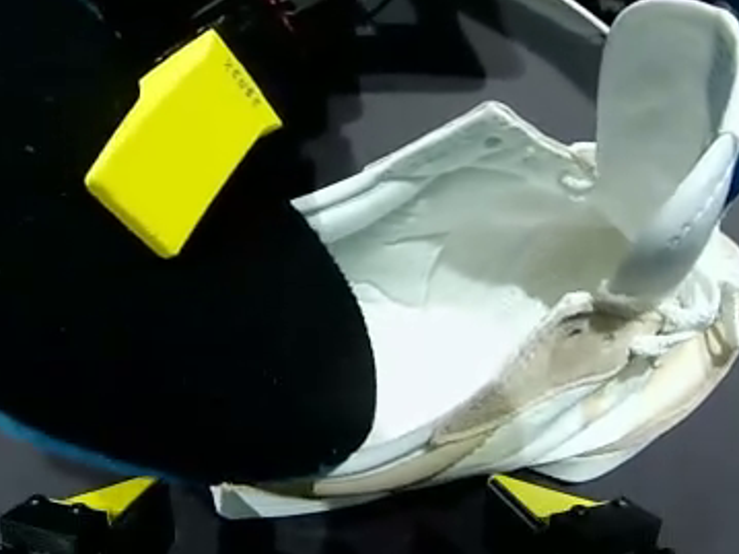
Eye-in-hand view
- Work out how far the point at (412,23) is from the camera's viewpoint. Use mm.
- around 384 mm
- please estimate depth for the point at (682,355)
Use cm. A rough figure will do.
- around 14 cm
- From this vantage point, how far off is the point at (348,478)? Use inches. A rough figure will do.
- around 4 in
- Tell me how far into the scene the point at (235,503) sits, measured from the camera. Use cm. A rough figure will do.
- around 16 cm
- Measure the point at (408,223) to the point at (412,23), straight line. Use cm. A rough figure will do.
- around 34 cm
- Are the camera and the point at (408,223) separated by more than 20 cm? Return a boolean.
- false
